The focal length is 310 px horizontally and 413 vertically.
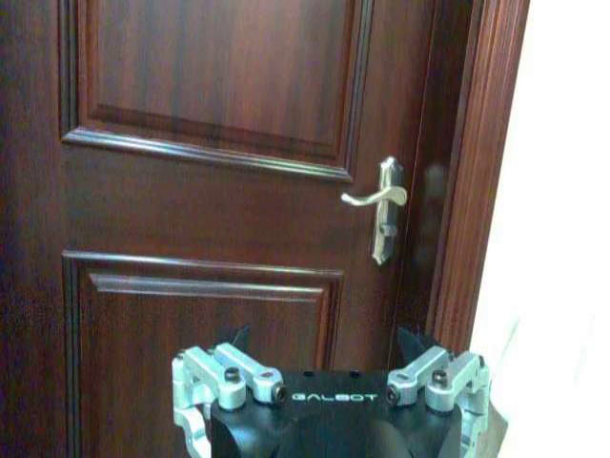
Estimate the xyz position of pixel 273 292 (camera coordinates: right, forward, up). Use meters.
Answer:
(-0.065, 0.557, -0.080)

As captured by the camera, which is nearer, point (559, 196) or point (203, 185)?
point (203, 185)

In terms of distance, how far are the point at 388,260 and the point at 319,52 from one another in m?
0.304

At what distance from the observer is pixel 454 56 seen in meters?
0.493

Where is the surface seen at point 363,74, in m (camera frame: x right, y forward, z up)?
(0.094, 0.533, 0.203)

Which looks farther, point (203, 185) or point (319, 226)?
point (319, 226)

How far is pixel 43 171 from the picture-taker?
45.3 centimetres

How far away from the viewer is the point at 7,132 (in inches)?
17.19

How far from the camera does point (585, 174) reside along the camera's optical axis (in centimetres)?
55.2

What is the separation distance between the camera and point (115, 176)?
0.473 metres

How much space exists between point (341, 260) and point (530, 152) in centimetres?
34.6

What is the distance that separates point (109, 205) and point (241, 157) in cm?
21.0

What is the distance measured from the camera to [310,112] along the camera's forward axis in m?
0.523

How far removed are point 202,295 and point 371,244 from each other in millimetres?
310

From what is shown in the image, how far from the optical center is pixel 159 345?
20.83 inches

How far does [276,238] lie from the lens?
0.542 m

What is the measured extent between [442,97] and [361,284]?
0.283 metres

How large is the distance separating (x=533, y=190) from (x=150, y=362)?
69.7 centimetres

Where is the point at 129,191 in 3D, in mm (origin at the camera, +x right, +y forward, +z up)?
(-280, 480, 48)

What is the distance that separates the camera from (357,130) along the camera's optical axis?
1.791ft

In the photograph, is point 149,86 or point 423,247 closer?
point 149,86
